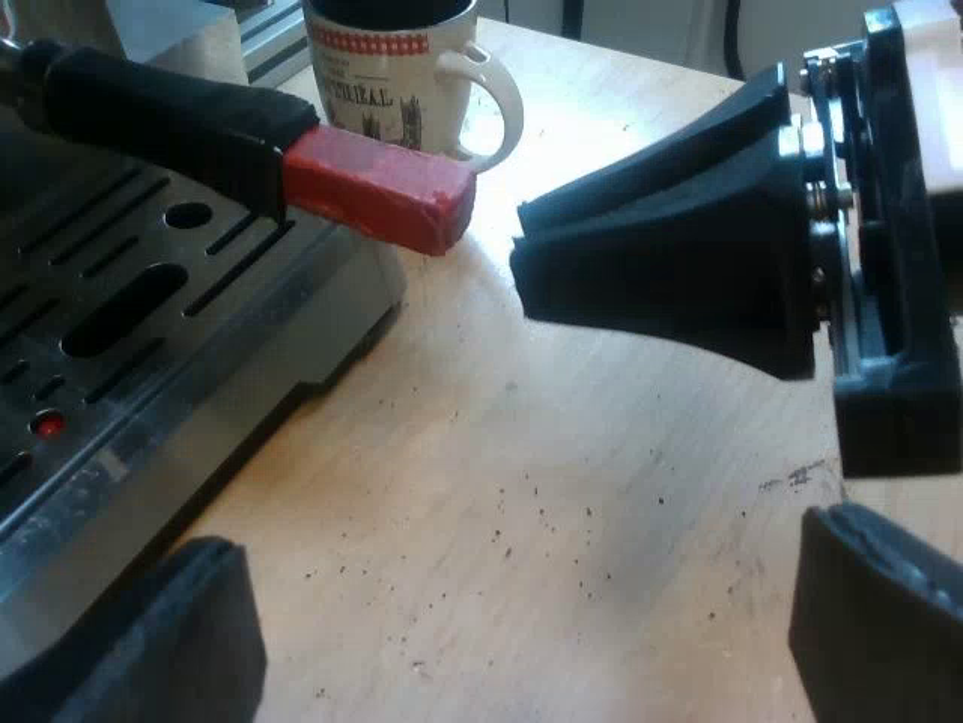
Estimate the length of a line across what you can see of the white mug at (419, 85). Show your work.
Physical span ≈ 9.4 cm
Edge pixels: (318, 85), (515, 85)
Span in pixels = 515 - 318 = 197 px
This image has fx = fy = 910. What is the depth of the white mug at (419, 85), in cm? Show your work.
Depth = focal length * physical span / span in pixels = 910 * 9.4 / 197 = 43.4 cm
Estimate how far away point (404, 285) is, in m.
0.408
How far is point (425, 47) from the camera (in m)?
0.411
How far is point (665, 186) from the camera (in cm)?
22.2
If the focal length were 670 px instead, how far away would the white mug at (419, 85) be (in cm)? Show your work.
Depth = focal length * physical span / span in pixels = 670 * 9.4 / 197 = 32.0 cm
